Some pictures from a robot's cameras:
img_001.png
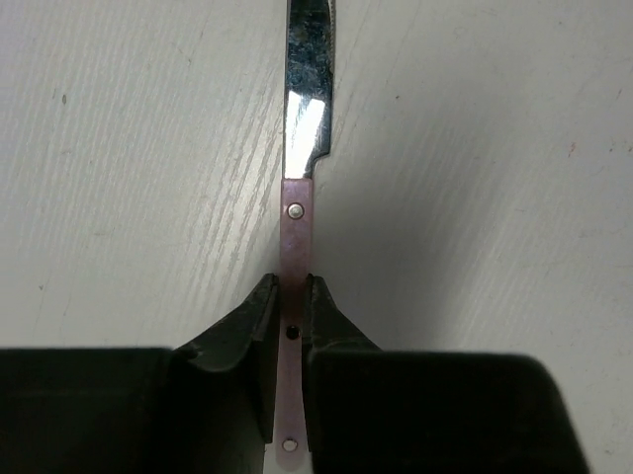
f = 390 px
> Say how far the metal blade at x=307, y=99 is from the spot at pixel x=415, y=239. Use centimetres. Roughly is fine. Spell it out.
six centimetres
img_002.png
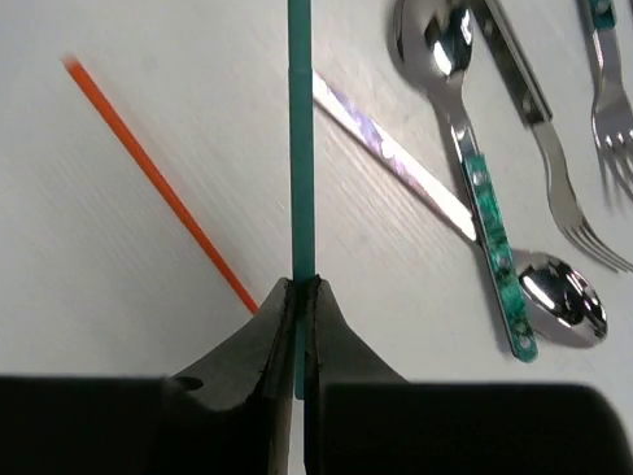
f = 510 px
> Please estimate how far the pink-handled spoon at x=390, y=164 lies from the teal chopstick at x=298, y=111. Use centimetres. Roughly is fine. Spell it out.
fourteen centimetres
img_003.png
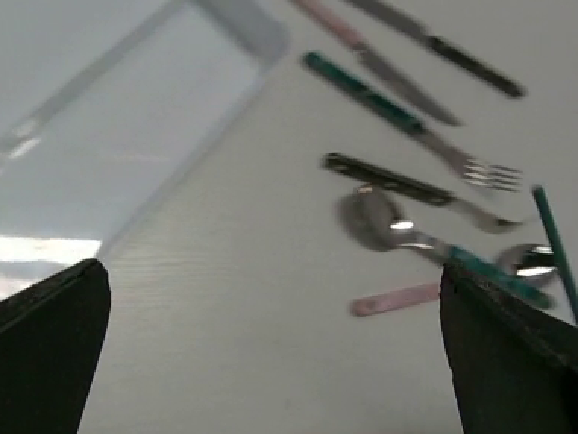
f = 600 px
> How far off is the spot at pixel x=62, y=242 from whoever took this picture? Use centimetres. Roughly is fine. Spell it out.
thirty-two centimetres
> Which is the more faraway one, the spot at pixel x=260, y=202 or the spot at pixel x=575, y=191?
the spot at pixel x=575, y=191
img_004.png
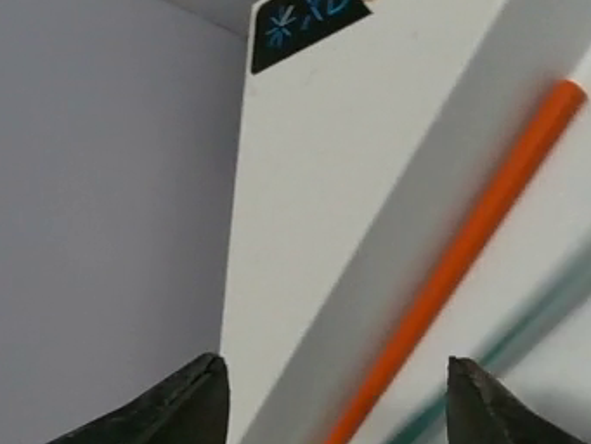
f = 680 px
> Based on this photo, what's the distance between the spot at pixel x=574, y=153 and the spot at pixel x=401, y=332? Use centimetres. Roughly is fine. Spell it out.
seven centimetres
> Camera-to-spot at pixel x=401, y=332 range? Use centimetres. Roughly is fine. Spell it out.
twenty centimetres
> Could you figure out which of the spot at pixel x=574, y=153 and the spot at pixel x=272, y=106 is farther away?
the spot at pixel x=272, y=106
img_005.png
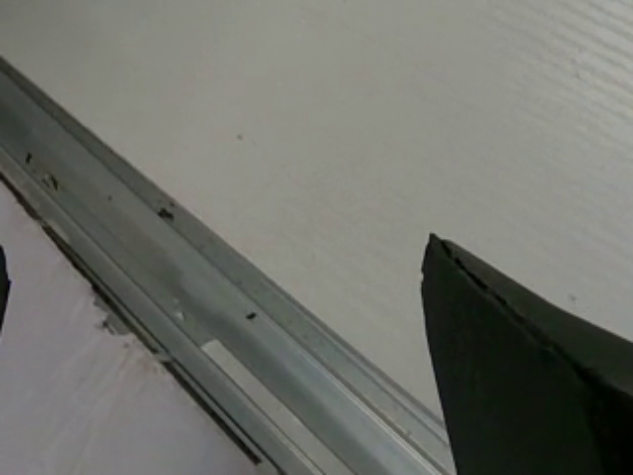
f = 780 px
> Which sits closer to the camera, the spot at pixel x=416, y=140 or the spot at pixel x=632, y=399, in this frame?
the spot at pixel x=632, y=399
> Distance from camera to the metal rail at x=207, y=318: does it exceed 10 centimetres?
yes
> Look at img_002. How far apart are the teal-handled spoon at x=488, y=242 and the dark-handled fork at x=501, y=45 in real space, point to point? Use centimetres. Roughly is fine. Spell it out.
eleven centimetres
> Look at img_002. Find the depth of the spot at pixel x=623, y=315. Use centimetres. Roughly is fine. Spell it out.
twenty-nine centimetres
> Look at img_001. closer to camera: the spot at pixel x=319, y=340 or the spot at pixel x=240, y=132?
the spot at pixel x=319, y=340
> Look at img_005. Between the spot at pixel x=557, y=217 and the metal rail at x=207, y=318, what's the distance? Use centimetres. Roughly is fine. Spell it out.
thirteen centimetres
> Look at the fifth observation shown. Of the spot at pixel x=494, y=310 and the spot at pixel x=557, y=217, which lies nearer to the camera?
the spot at pixel x=494, y=310
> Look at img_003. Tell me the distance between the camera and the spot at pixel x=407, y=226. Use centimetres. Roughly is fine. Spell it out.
forty-four centimetres
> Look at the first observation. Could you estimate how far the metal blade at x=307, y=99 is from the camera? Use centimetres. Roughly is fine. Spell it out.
fourteen centimetres
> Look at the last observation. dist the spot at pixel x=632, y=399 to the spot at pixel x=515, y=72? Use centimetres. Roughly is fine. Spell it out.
nineteen centimetres
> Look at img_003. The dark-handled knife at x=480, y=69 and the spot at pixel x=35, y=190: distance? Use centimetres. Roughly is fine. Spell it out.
thirty-eight centimetres
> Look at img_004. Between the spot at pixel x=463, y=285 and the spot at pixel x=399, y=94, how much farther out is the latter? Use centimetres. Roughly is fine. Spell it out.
five centimetres
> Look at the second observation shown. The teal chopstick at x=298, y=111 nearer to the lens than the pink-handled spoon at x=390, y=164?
yes
